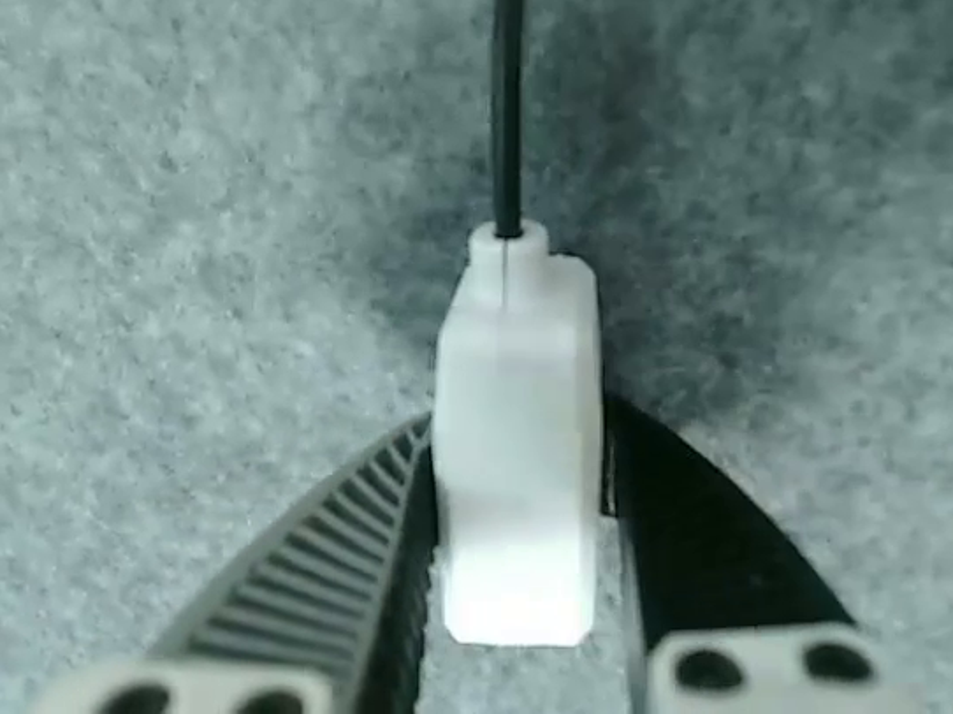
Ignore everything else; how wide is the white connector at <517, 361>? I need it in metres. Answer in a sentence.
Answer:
The white connector at <517, 361> is approximately 0.023 metres in width.
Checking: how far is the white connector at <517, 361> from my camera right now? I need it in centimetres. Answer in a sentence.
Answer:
Looking through the camera, the white connector at <517, 361> is about 9.9 centimetres away.
